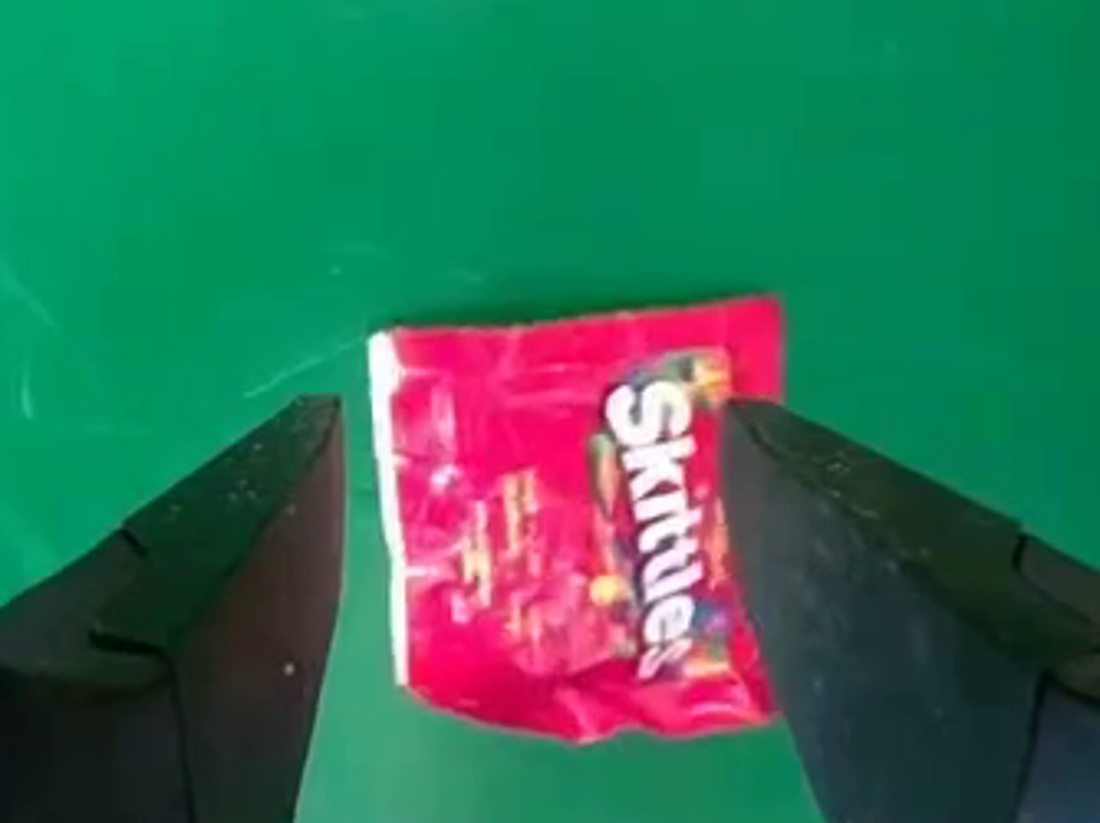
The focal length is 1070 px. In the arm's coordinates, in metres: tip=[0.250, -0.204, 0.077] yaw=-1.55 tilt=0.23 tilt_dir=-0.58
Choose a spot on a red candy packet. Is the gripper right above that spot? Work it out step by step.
Red candy packet: pixel (577, 515)
Spot straight below the gripper: (440, 291)
Error right in the image ≈ 0.023 m
Error up in the image ≈ -0.040 m
Image right, in the arm's axes = (cos(yaw), sin(yaw)) = (cos(-1.55), sin(-1.55)) = (0.021, -1.000)
Image up, in the arm's axes = (-sin(yaw), cos(yaw)) = (1.000, 0.021)
Move = error right × image right + error up × image up = 0.023 × (0.021, -1.000) + (-0.040) × (1.000, 0.021) = (-0.040, -0.024) m
Target = tip + move = (0.250, -0.204) + (-0.040, -0.024) = (0.210, -0.228) m
Distance to move = √((-0.040)² + (-0.024)²) = 0.047 m
Lined up (within 0.02 m)? 0.047 ≥ 0.02, so no
